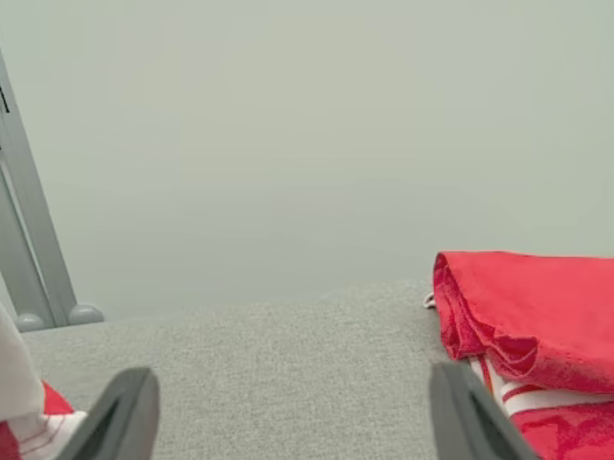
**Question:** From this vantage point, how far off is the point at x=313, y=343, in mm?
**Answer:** About 398 millimetres.

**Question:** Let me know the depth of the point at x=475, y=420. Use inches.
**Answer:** Approximately 3.6 inches.

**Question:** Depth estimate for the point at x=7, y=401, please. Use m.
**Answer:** It's roughly 0.228 metres from the lens.

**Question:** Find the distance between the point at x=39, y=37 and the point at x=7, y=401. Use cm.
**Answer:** Somewhere around 55.1 centimetres.

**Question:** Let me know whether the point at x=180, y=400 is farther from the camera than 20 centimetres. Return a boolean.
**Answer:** True

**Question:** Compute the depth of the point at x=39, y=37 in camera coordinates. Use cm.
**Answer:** I'd estimate 69.2 centimetres.

